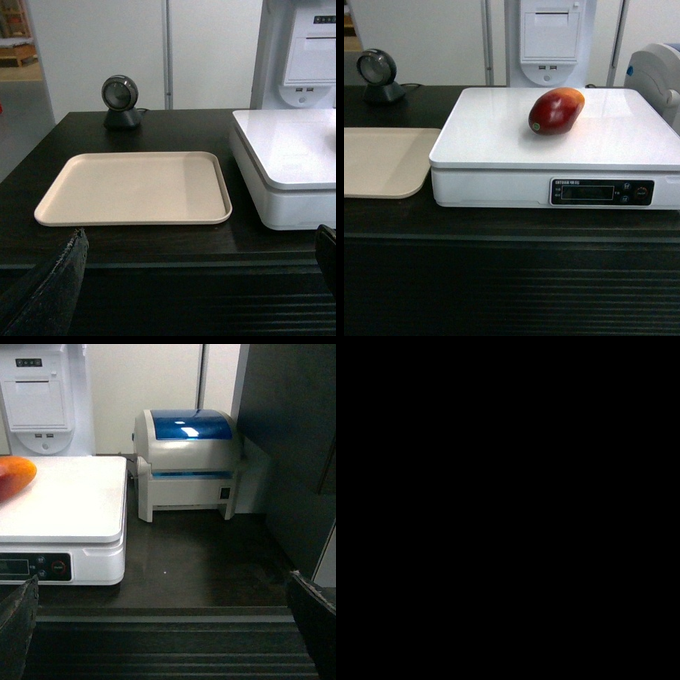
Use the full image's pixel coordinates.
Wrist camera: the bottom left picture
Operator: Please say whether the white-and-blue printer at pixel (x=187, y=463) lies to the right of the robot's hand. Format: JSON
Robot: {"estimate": true}
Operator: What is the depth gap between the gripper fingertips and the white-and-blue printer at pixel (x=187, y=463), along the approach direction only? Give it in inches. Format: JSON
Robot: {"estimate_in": 15.5}
